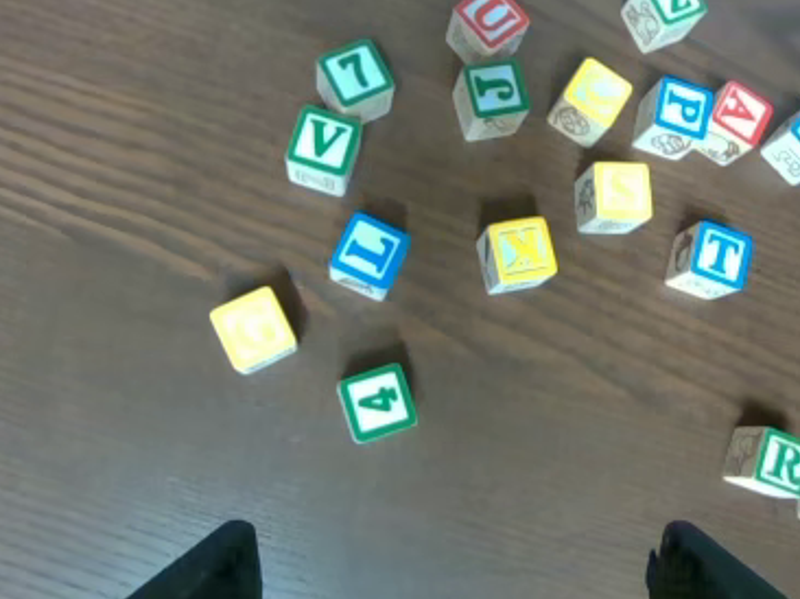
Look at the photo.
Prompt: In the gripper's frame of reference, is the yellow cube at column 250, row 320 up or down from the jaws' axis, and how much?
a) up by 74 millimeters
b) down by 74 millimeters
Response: b)

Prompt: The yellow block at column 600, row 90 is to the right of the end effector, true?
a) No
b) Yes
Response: b)

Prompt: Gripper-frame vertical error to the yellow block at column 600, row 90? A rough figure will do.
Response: up by 12 millimeters

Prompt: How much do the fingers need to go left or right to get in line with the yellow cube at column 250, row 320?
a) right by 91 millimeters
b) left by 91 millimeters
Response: b)

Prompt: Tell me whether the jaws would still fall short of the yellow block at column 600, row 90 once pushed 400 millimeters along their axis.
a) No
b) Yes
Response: a)

